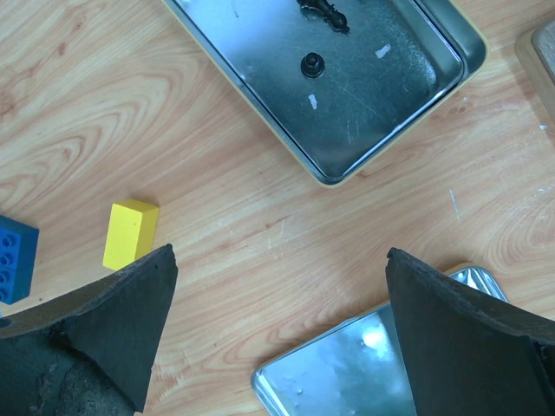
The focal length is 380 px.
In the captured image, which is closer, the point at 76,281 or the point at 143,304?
the point at 143,304

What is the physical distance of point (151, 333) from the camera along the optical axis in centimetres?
12.1

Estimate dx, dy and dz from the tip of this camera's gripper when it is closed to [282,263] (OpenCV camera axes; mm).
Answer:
(2, 22, 131)

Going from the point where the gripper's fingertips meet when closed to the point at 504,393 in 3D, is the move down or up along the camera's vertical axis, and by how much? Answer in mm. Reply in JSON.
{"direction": "down", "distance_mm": 17}

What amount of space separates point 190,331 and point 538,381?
279 millimetres

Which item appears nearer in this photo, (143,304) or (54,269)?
(143,304)

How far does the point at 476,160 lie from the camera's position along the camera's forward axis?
0.243 metres

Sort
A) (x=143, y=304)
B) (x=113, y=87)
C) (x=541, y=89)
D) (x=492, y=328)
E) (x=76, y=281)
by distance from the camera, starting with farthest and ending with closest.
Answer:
(x=76, y=281), (x=113, y=87), (x=541, y=89), (x=143, y=304), (x=492, y=328)

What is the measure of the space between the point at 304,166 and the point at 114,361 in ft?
0.627

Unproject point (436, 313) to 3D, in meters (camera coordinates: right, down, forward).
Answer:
(0.043, 0.029, 0.100)

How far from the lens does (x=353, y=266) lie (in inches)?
10.64

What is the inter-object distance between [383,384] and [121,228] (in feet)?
0.741

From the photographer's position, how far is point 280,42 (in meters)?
0.251

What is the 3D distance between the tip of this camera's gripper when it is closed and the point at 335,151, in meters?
0.127

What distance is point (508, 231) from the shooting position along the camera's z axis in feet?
0.808

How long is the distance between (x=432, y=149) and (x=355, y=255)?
0.292ft

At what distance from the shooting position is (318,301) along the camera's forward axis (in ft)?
0.918

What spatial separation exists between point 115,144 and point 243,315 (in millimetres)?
164

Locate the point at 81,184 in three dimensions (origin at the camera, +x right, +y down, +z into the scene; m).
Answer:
(-0.156, -0.019, 0.300)

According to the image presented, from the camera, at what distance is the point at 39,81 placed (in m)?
0.292

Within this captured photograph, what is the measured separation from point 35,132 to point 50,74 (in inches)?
1.86

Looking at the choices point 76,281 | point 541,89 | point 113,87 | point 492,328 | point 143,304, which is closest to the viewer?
point 492,328

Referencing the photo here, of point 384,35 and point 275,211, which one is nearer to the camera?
point 384,35

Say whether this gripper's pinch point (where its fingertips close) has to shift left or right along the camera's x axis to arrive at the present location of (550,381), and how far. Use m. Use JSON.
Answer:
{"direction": "right", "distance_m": 0.042}

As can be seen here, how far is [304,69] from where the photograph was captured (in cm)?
24.4

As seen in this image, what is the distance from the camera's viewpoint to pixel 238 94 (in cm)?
26.5

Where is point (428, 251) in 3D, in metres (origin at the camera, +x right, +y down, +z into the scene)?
(0.105, 0.031, 0.258)
